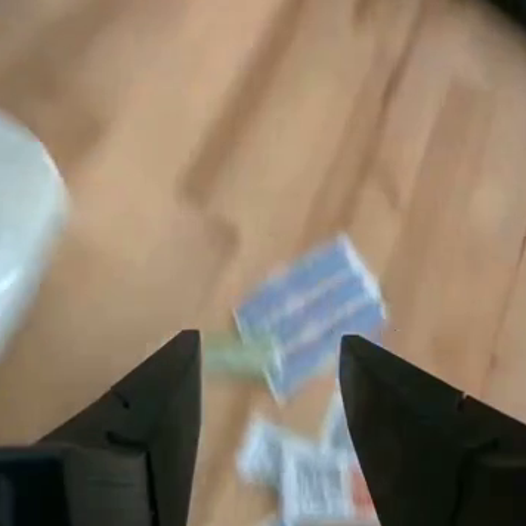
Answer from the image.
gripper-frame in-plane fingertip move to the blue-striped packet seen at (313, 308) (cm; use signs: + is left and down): -3.4, 5.4
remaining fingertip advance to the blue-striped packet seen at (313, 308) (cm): 14.5
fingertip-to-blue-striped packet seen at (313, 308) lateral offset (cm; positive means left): -3.4
